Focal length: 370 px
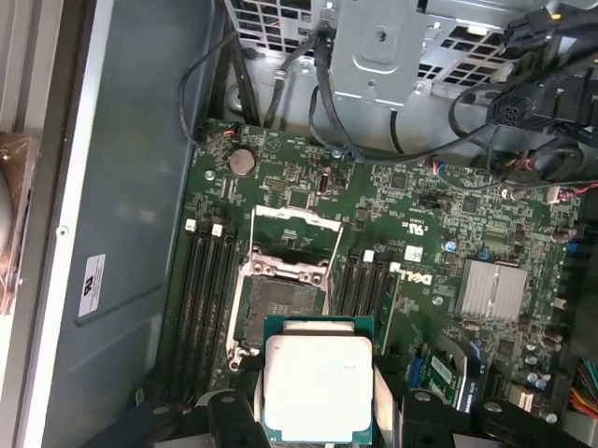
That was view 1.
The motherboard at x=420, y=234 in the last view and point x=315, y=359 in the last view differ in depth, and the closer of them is point x=315, y=359 in the last view.
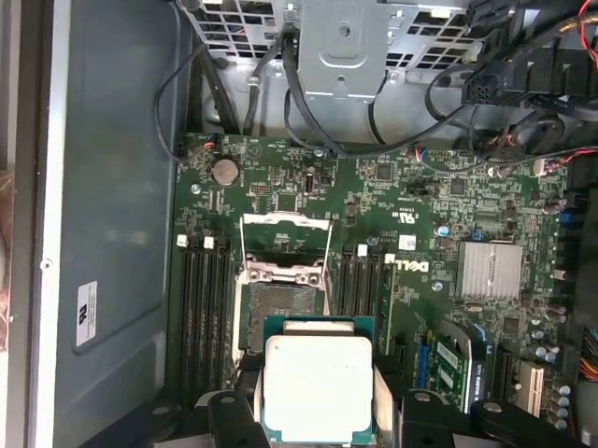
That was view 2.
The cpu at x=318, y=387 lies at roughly 141 millimetres from the camera.
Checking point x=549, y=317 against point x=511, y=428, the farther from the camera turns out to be point x=549, y=317.
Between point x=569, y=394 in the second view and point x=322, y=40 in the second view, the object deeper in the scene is point x=569, y=394 in the second view.
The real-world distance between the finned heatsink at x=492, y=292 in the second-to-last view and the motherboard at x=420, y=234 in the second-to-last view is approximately 70 millimetres.
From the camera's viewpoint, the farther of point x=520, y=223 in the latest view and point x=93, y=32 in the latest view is point x=520, y=223 in the latest view.
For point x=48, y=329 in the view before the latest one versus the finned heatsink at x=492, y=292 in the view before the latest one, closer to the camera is point x=48, y=329 in the view before the latest one.
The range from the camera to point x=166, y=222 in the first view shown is 272 millimetres.
